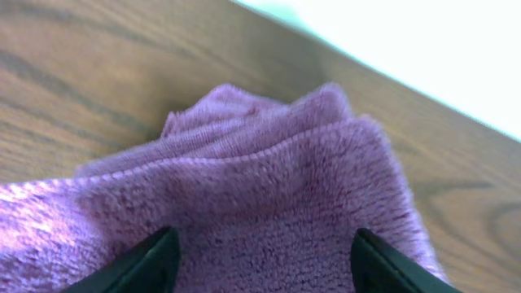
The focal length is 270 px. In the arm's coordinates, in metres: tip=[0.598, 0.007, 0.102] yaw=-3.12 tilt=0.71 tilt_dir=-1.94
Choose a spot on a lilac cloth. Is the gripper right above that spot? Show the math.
Lilac cloth: pixel (266, 175)
Spot straight below the gripper: (238, 229)
Gap right in the picture ~ 0.010 m
Gap up in the picture ~ 0.025 m
Picture right, in the arm's axes = (cos(yaw), sin(yaw)) = (cos(-3.12), sin(-3.12)) = (-1.000, -0.022)
Picture up, in the arm's axes = (-sin(yaw), cos(yaw)) = (0.022, -1.000)
Move = gap right * picture right + gap up * picture up = 0.010 * (-1.000, -0.022) + 0.025 * (0.022, -1.000) = (-0.009, -0.025) m
New position = tip + move = (0.598, 0.007) + (-0.009, -0.025) = (0.589, -0.018) m
Length of the move = sqrt((-0.009)**2 + (-0.025)**2) = 0.027 m
Lined up (within 0.02 m)? 0.027 >= 0.02, so no
